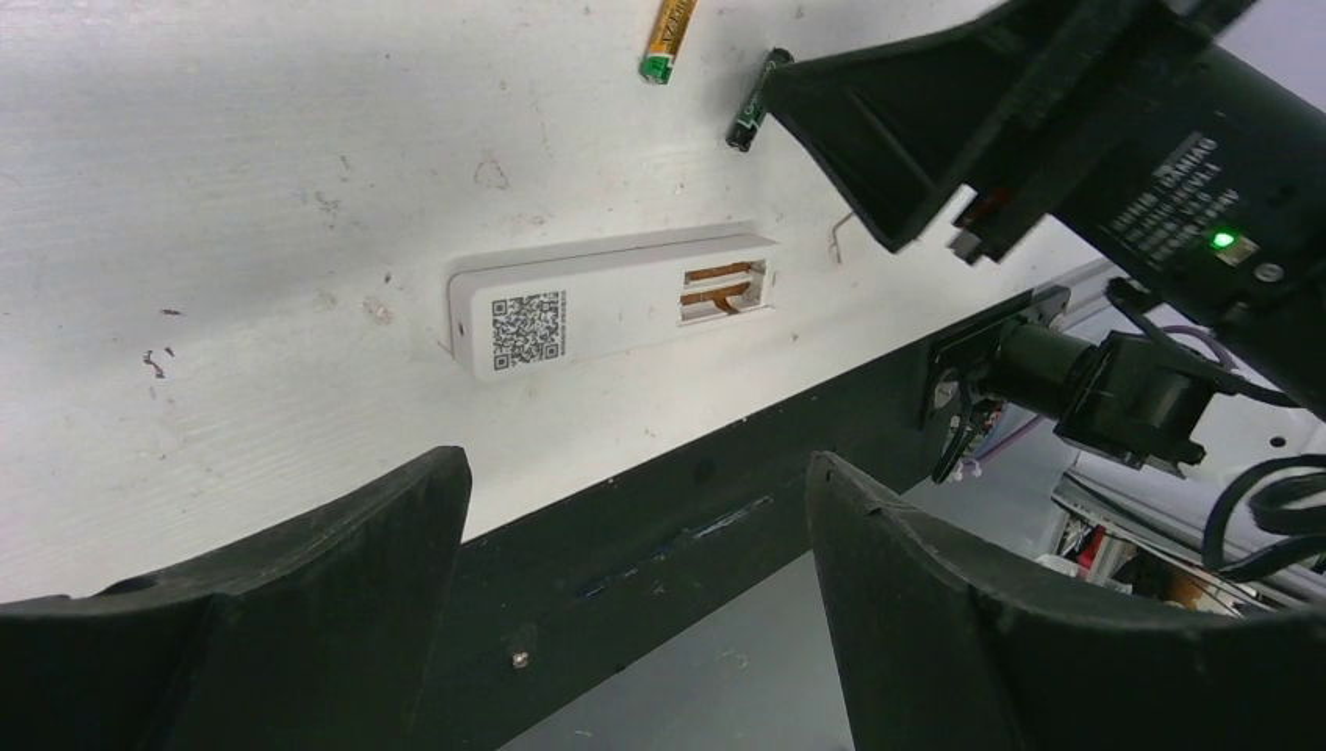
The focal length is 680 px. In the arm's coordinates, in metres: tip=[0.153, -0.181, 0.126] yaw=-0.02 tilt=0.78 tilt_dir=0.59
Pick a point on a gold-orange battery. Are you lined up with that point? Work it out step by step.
Gold-orange battery: pixel (665, 43)
Going straight down, the gripper lands at: (428, 306)
Error right in the picture ≈ 0.095 m
Error up in the picture ≈ 0.082 m
Picture right, in the arm's axes = (cos(yaw), sin(yaw)) = (cos(-0.02), sin(-0.02)) = (1.000, -0.020)
Picture up, in the arm's axes = (-sin(yaw), cos(yaw)) = (0.020, 1.000)
Move = error right × picture right + error up × picture up = 0.095 × (1.000, -0.020) + 0.082 × (0.020, 1.000) = (0.097, 0.080) m
Target = tip + move = (0.153, -0.181) + (0.097, 0.080) = (0.250, -0.101) m
Length of the move = √(0.097² + 0.080²) = 0.126 m
Lined up (within 0.02 m)? 0.126 ≥ 0.02, so no
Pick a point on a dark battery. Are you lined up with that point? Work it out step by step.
Dark battery: pixel (748, 121)
Going straight down, the gripper lands at: (428, 306)
Error right in the picture ≈ 0.139 m
Error up in the picture ≈ 0.053 m
Picture right, in the arm's axes = (cos(yaw), sin(yaw)) = (cos(-0.02), sin(-0.02)) = (1.000, -0.020)
Picture up, in the arm's axes = (-sin(yaw), cos(yaw)) = (0.020, 1.000)
Move = error right × picture right + error up × picture up = 0.139 × (1.000, -0.020) + 0.053 × (0.020, 1.000) = (0.140, 0.050) m
Target = tip + move = (0.153, -0.181) + (0.140, 0.050) = (0.293, -0.131) m
Length of the move = √(0.140² + 0.050²) = 0.149 m
Lined up (within 0.02 m)? 0.149 ≥ 0.02, so no
